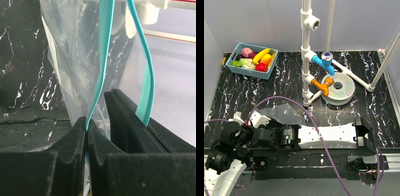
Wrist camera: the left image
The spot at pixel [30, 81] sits 0.312 meters from the camera.
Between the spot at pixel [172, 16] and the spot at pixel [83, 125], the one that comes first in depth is the spot at pixel [83, 125].
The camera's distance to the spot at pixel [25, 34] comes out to 0.271 meters.
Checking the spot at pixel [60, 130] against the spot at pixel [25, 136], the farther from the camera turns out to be the spot at pixel [60, 130].
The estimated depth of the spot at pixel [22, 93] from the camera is 0.304 meters.
